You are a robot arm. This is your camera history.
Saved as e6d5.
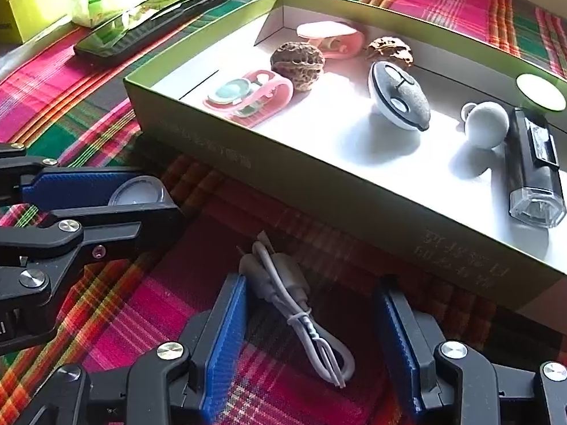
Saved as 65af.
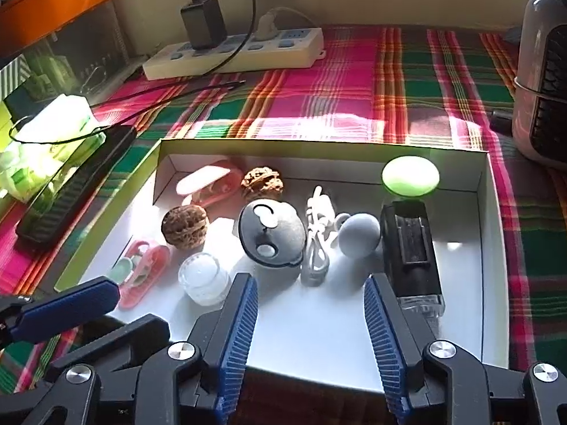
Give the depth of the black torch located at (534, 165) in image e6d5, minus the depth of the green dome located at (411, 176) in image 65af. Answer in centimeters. -5.6 cm
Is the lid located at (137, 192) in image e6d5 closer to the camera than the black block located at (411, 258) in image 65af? yes
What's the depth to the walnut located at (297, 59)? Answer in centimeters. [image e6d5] around 18.2 cm
